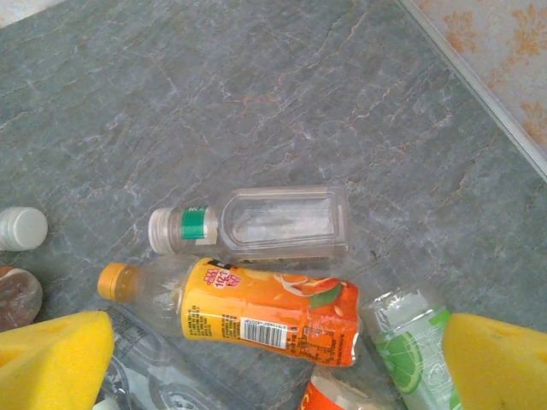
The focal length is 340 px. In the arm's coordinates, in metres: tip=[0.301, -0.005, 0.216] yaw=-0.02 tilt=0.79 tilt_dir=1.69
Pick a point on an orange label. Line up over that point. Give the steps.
Orange label: at (293, 315)
Going straight down, the gripper lands at: (305, 320)
Gap right in the picture ≈ -0.009 m
Gap up in the picture ≈ 0.004 m
Picture right, in the arm's axes = (cos(yaw), sin(yaw)) = (cos(-0.02), sin(-0.02)) = (1.000, -0.020)
Picture up, in the arm's axes = (-sin(yaw), cos(yaw)) = (0.020, 1.000)
Move = gap right · picture right + gap up · picture up = -0.009 · (1.000, -0.020) + 0.004 · (0.020, 1.000) = (-0.009, 0.004) m
Target = tip + move = (0.301, -0.005) + (-0.009, 0.004) = (0.292, -0.001) m
Distance to move = √((-0.009)² + 0.004²) = 0.010 m
Lined up already (within 0.02 m)? 0.010 < 0.02, so yes
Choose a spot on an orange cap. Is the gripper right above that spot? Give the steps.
Orange cap: at (108, 277)
Going straight down, the gripper lands at: (305, 320)
Gap right in the picture ≈ -0.157 m
Gap up in the picture ≈ 0.032 m
Picture right, in the arm's axes = (cos(yaw), sin(yaw)) = (cos(-0.02), sin(-0.02)) = (1.000, -0.020)
Picture up, in the arm's axes = (-sin(yaw), cos(yaw)) = (0.020, 1.000)
Move = gap right · picture right + gap up · picture up = -0.157 · (1.000, -0.020) + 0.032 · (0.020, 1.000) = (-0.156, 0.035) m
Target = tip + move = (0.301, -0.005) + (-0.156, 0.035) = (0.145, 0.030) m
Distance to move = √((-0.156)² + 0.035²) = 0.160 m
Lined up (within 0.02 m)? 0.160 ≥ 0.02, so no
